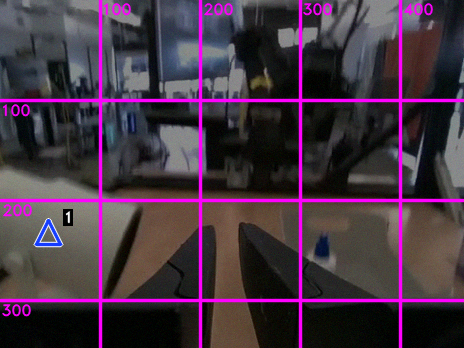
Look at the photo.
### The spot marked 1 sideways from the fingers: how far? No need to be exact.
Left by 6 inches

